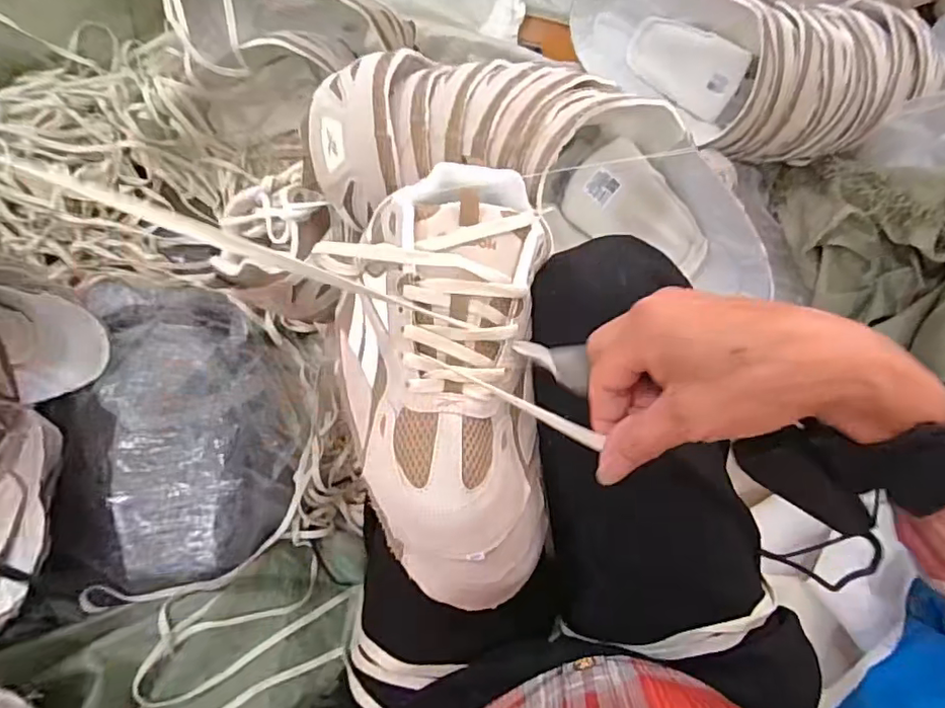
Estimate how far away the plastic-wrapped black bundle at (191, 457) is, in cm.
67.2
